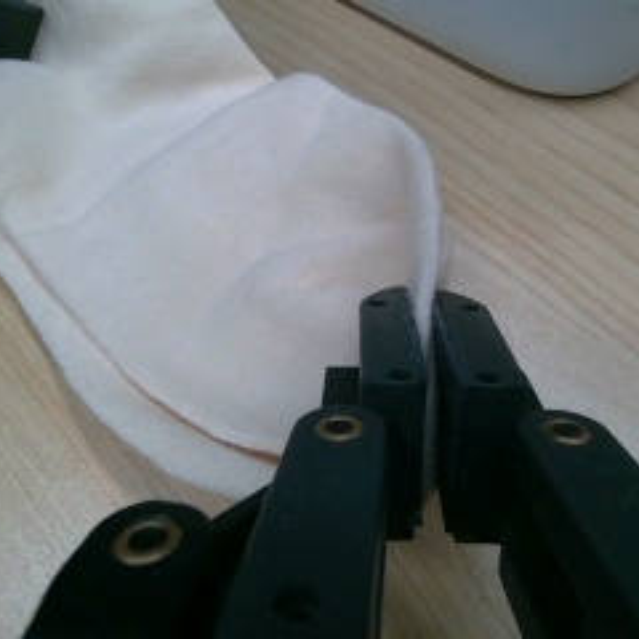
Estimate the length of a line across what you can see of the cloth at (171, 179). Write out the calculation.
Physical size ≈ 7.8 cm
Edges: (30, 318), (273, 79)
Size in pixels = sqrt((273 - 30)^2 + (318 - 79)^2) = 341 px
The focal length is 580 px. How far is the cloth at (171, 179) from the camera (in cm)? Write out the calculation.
Distance = focal length * physical size / size in pixels = 580 * 7.8 / 341 = 13.3 cm
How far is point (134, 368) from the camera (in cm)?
10.3
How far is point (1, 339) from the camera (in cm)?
12.6
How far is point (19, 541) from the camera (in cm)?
10.4
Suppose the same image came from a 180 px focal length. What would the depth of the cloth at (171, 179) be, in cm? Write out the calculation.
Distance = focal length * physical size / size in pixels = 180 * 7.8 / 341 = 4.1 cm
